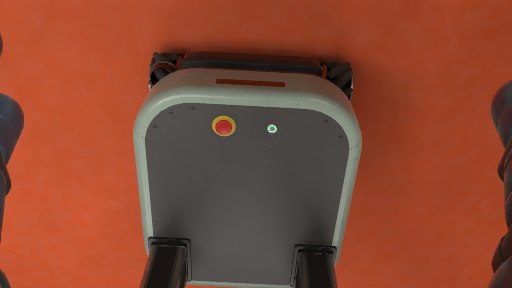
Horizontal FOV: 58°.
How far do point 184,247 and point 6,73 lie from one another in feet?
2.073

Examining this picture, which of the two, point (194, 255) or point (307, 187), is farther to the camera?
point (194, 255)

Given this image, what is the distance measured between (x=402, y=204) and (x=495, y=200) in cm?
26.8

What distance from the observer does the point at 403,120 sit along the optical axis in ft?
3.958

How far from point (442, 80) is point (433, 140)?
0.576 ft

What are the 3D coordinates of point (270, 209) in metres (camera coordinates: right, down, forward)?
(0.033, 0.149, 1.039)

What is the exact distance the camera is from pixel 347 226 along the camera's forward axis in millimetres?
1403

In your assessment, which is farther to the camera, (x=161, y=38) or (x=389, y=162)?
(x=389, y=162)

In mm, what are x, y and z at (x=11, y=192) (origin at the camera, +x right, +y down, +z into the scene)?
(-726, 144, 1361)

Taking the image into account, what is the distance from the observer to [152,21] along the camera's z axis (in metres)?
1.082

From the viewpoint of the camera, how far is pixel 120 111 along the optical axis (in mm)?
1210

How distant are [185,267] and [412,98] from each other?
0.708 metres

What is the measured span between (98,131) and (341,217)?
684 millimetres

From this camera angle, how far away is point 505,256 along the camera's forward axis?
8.7cm

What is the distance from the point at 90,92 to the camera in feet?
3.881

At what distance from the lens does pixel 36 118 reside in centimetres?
122.7

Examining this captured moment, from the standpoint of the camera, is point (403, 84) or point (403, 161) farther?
point (403, 161)

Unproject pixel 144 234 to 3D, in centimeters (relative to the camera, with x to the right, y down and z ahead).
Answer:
(-26.6, 21.6, 109.5)

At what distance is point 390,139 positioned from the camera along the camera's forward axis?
123.8 centimetres

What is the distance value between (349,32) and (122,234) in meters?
0.915

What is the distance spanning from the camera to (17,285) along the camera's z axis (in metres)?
1.574

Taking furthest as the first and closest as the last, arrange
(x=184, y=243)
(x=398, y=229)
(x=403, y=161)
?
(x=398, y=229) > (x=403, y=161) > (x=184, y=243)

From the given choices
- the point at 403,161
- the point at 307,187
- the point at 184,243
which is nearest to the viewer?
the point at 307,187
